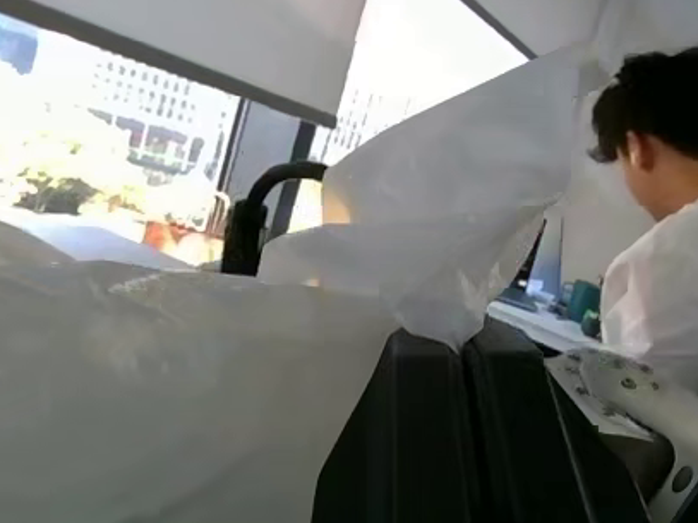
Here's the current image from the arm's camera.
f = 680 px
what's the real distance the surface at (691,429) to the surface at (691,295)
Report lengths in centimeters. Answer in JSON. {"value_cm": 75.5}
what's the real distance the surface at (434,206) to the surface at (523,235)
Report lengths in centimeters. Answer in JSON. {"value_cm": 1.5}
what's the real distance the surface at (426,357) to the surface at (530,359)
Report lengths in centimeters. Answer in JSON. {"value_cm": 1.2}
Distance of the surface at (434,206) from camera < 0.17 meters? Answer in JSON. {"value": true}
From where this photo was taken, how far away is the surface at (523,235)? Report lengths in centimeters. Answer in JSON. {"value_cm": 10.6}
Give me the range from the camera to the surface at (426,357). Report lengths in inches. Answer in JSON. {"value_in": 3.1}
